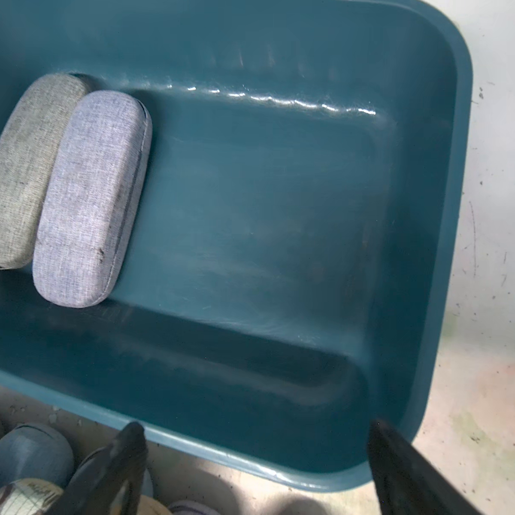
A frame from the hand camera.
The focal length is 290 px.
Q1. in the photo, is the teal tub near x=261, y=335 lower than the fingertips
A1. nope

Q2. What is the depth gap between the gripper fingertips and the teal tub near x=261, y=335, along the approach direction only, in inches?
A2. 4 in

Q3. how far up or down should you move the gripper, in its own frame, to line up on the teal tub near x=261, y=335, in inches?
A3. down by 2 in

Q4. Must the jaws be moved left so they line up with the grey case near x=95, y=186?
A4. yep

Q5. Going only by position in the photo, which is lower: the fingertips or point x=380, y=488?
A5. point x=380, y=488

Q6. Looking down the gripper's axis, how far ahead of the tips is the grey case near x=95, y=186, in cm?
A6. 15 cm

